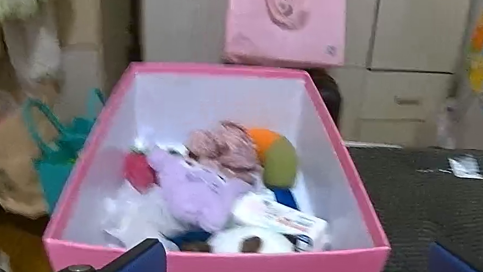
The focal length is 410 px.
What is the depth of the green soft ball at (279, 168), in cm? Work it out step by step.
Real size ~ 5.7 cm
Edges: (279, 187), (281, 136)
Size in the image = sqrt((281 - 279)**2 + (187 - 136)**2) = 51 px
Distance = focal length * real size / size in the image = 410 * 5.7 / 51 = 45.8 cm
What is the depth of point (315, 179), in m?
0.414
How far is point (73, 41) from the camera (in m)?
1.183
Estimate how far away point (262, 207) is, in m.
0.366
